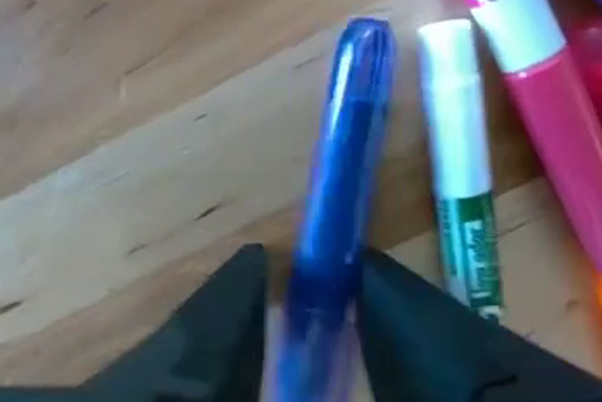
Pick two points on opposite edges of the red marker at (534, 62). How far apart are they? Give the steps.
Physical span ≈ 1.0 cm
Endpoints: (506, 76), (567, 48)
Span in pixels = √((567 - 506)² + (76 - 48)²) = 67 px
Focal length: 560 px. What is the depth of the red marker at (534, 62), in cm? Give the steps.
Distance from the camera = focal length × physical span / span in pixels = 560 × 1.0 / 67 = 8.4 cm
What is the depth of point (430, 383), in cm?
7.0
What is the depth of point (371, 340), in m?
0.092
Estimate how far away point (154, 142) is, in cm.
9.8
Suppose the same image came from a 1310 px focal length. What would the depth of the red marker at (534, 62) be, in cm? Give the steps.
Distance from the camera = focal length × physical span / span in pixels = 1310 × 1.0 / 67 = 19.6 cm
